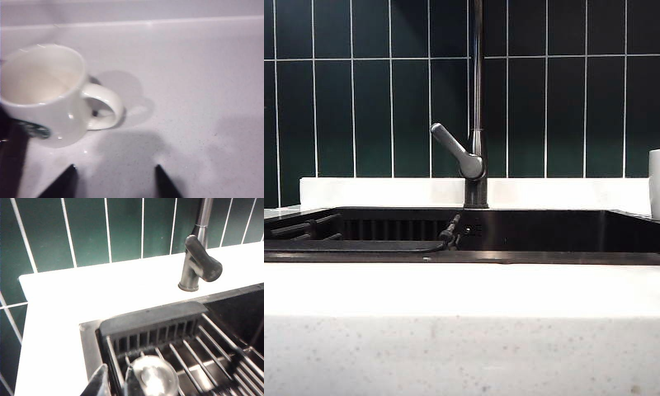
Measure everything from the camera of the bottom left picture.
What lateral offset separates the slatted drain rack seen at x=197, y=354 from the gripper's fingertips in m?
0.133 right

How far away from the viewer does the slatted drain rack seen at x=197, y=354 sit in m?
0.380

